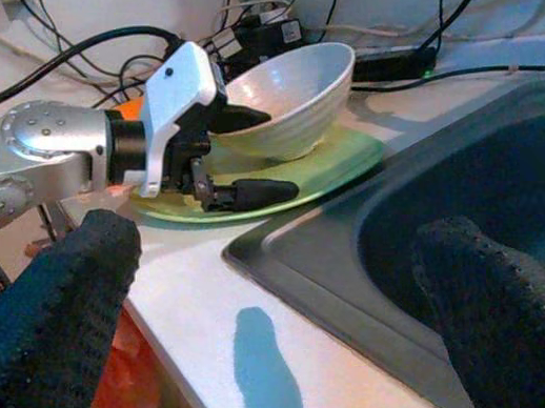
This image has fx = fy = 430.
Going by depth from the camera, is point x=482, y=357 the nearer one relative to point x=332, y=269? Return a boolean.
True
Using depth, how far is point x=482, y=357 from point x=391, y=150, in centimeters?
33.9 cm
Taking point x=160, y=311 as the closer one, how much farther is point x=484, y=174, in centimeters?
13.5 cm
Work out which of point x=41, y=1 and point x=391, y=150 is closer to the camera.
Point x=391, y=150
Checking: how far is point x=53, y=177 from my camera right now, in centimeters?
25.2 cm
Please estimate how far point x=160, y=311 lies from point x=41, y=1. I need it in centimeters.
70.6 cm
